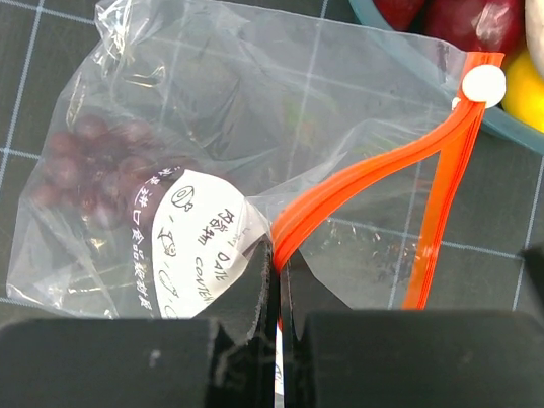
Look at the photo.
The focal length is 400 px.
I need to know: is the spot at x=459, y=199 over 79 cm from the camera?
no
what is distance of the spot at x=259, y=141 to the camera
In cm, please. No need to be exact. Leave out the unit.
31
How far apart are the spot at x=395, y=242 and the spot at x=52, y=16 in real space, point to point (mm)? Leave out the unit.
315
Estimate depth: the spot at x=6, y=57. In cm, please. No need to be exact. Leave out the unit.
30
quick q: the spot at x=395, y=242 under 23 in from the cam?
yes
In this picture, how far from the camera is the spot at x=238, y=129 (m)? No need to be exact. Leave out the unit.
0.30
